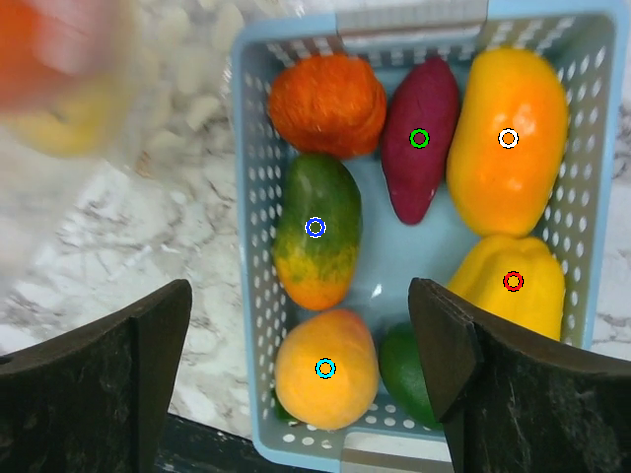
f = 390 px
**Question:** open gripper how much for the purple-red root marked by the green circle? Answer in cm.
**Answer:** That'd be about 4.6 cm.

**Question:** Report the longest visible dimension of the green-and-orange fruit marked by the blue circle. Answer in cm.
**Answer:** 11.2 cm end to end.

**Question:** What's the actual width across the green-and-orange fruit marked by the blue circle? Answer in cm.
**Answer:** Maybe 6.0 cm.

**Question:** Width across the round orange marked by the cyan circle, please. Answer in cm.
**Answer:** Approximately 7.5 cm.

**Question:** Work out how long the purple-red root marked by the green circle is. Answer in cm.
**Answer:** 10.8 cm.

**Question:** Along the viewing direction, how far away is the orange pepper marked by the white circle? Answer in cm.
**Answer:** About 22.8 cm.

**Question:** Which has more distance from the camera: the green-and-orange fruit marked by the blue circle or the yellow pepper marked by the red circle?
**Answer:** the green-and-orange fruit

